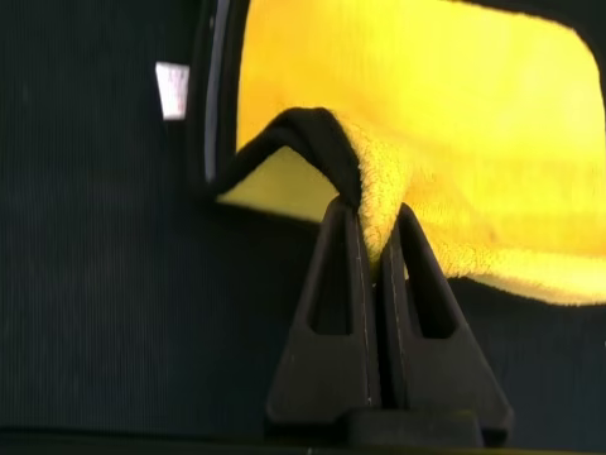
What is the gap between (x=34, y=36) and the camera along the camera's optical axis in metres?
0.183

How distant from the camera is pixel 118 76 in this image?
19.3 cm

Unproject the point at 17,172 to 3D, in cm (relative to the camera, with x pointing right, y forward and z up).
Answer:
(-12.2, 17.9, 2.3)

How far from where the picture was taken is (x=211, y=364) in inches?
7.85

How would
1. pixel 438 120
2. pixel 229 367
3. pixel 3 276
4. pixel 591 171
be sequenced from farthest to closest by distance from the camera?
pixel 591 171
pixel 438 120
pixel 229 367
pixel 3 276

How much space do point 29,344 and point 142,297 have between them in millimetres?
47

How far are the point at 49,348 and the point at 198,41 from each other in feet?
0.512

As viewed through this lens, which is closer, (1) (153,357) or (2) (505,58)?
(1) (153,357)

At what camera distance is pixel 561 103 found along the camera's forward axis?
0.280 m

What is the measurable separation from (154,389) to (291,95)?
0.161m

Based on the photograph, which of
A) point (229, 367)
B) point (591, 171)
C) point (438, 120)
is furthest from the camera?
point (591, 171)

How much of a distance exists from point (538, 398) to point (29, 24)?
13.94 inches

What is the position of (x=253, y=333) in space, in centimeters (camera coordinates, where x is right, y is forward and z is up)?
(-2.5, 20.7, -5.3)

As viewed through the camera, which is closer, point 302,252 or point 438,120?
point 302,252

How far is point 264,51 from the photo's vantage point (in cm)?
21.7

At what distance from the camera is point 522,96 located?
27.0 cm

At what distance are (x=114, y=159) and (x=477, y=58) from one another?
0.744 feet

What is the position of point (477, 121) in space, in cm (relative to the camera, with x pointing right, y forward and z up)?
(11.3, 25.8, 6.8)

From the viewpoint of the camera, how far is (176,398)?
19.4 cm

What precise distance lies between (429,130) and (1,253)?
0.227 meters

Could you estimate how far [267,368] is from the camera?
0.208 meters

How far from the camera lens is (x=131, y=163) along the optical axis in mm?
193

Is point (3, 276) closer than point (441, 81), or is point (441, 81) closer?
point (3, 276)
